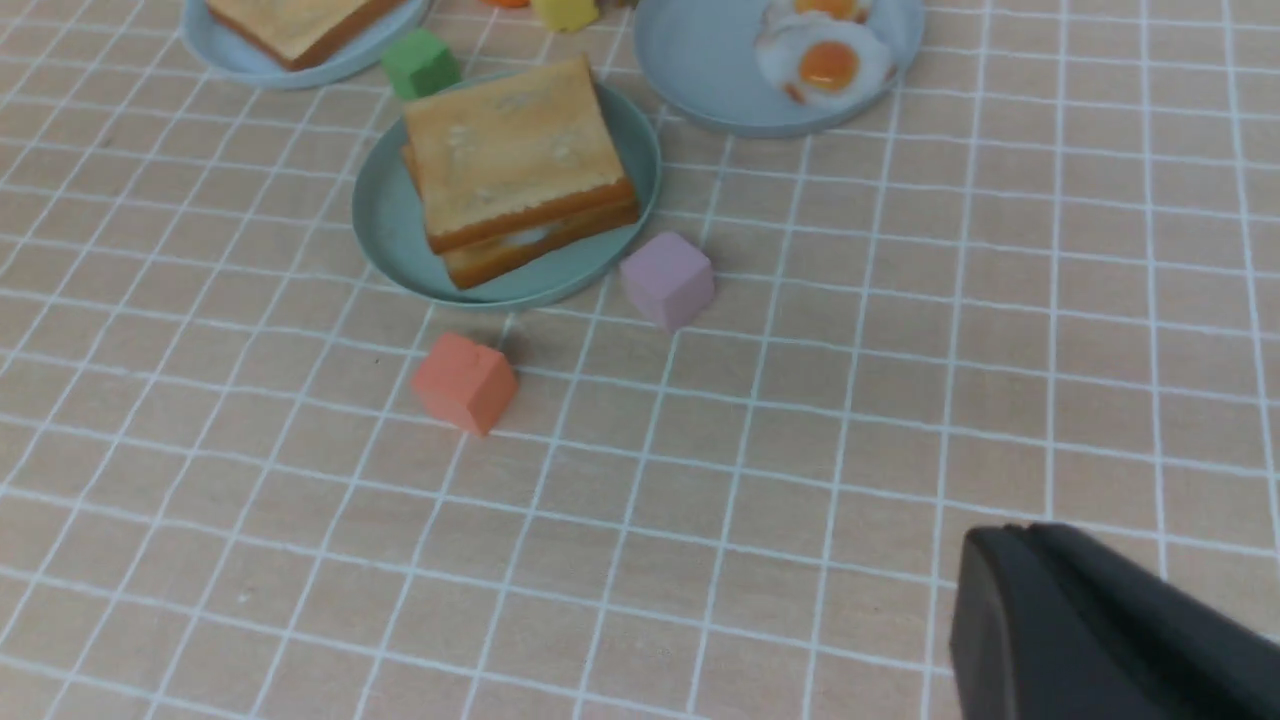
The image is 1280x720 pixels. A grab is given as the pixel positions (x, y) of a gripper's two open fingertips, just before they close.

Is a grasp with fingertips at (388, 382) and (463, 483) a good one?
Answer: No

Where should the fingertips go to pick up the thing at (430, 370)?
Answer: [[436, 445], [504, 347]]

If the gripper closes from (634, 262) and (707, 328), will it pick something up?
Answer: Yes

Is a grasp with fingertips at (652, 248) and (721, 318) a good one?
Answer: Yes

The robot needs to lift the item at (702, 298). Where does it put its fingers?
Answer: [[613, 316], [719, 264]]

